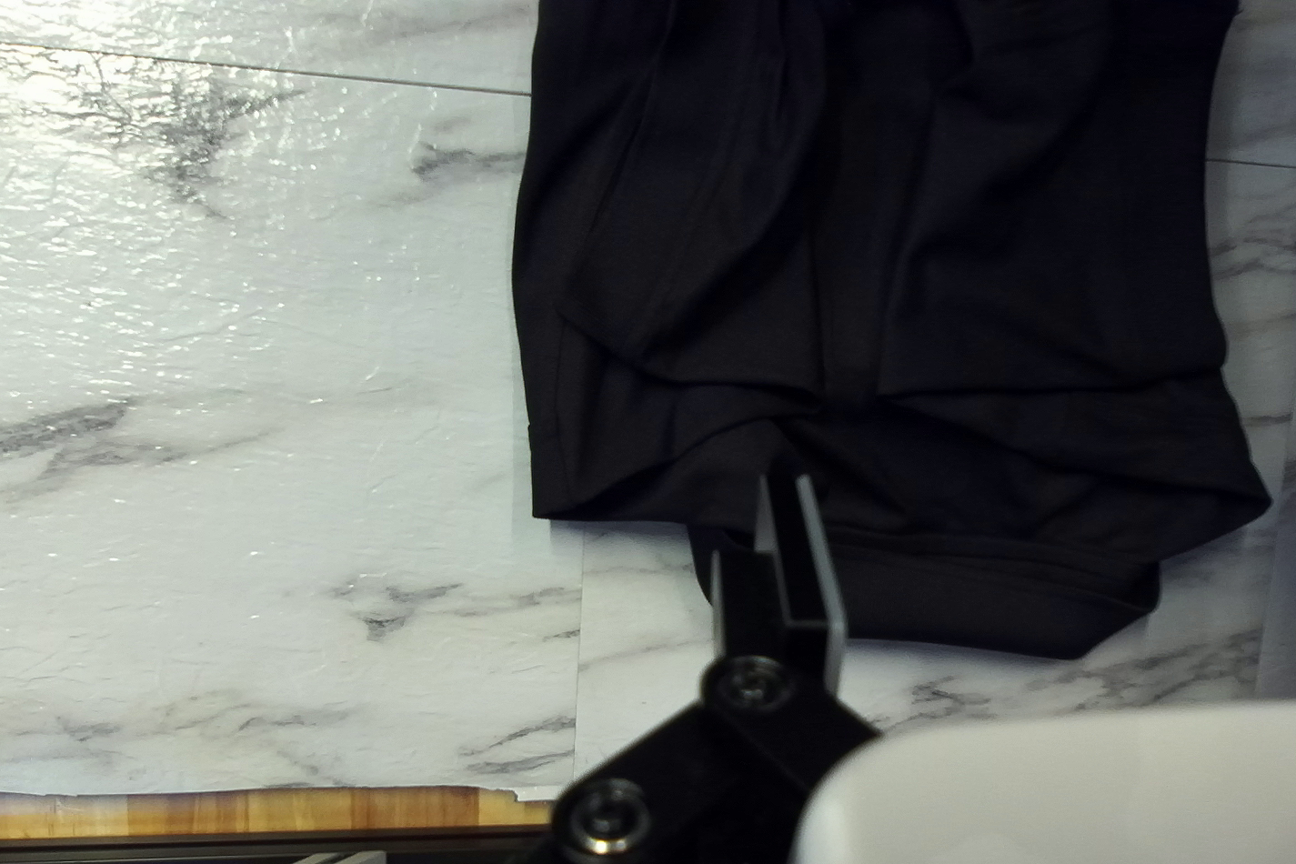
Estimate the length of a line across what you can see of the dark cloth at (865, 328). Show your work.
Actual span ≈ 27.8 cm
Edge pixels: (518, 328), (1221, 328)
Span in the image = 1221 − 518 = 703 px
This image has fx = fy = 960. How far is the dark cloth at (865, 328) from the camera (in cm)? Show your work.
Distance = focal length × actual span ÷ span in the image = 960 × 27.8 ÷ 703 = 38.0 cm
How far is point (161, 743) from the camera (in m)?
0.370
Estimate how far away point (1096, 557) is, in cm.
38.3
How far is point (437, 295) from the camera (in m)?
0.363
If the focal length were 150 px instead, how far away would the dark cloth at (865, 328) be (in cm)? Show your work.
Distance = focal length × actual span ÷ span in the image = 150 × 27.8 ÷ 703 = 5.9 cm
